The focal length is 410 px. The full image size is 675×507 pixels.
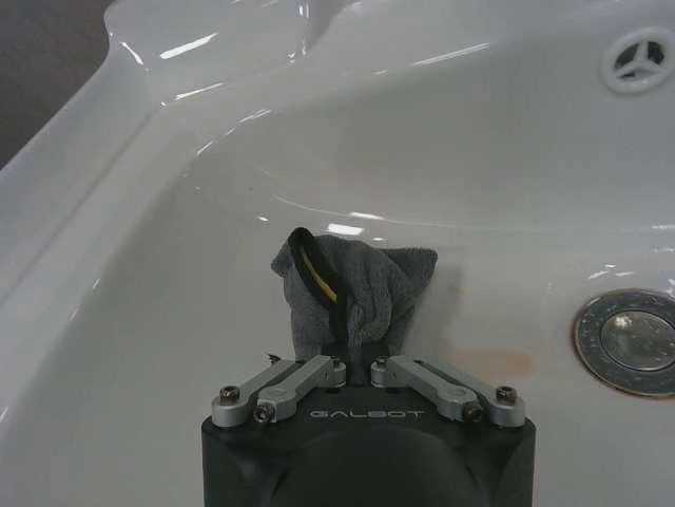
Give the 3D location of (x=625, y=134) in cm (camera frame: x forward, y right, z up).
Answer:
(20.0, 14.4, 6.0)

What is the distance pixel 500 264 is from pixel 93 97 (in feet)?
1.165

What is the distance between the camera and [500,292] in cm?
26.5

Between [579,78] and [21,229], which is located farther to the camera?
[21,229]

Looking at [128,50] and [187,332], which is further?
[128,50]

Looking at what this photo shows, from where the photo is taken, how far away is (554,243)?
10.12 inches

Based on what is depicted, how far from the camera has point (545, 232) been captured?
0.838 ft

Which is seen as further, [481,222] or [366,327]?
[481,222]

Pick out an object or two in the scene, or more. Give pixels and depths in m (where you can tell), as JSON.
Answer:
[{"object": "towel", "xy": [354, 290], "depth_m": 0.208}, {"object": "orange-ringed drain", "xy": [631, 338]}]

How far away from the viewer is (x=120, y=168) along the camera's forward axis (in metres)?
0.310

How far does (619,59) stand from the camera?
0.604 feet

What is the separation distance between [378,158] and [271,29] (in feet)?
0.429

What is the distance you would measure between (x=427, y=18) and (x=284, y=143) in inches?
4.59

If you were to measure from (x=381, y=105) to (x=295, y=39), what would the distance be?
0.097 meters

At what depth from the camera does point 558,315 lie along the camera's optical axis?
0.823 ft

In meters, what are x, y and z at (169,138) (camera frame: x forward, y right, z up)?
(0.317, -0.125, 0.091)

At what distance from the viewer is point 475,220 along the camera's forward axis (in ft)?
0.876

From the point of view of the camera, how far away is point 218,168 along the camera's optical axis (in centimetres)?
28.7
